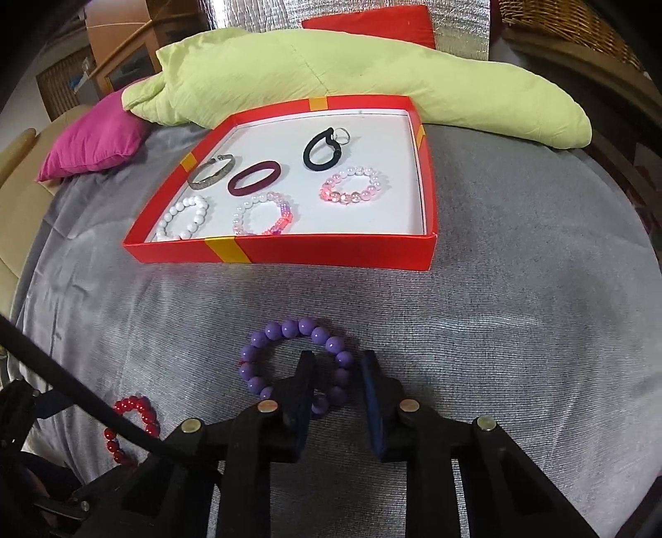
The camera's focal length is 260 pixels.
Input: At which pixel can you see the red box, and how far away, in centimeters? (Use n/a if it's out of view.)
Output: [331, 253], 14.5 centimeters
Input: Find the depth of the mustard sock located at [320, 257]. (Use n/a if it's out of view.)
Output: n/a
Input: Estimate how far from the lens the spot at pixel [355, 218] is.
Output: ~17.2 centimeters
